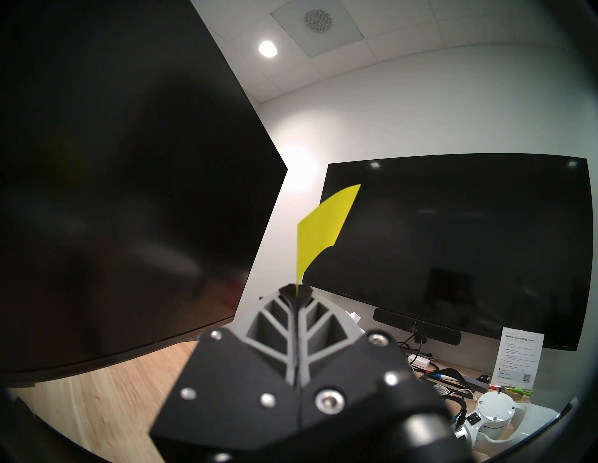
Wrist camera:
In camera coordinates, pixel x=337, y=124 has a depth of 2.02 m.
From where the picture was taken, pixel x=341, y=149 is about 1.92 m away.
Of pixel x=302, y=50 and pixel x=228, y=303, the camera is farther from pixel x=302, y=50.
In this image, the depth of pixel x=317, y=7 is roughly 1.51 m.
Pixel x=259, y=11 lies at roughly 1.64 m from the camera.
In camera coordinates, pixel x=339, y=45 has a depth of 1.85 m.
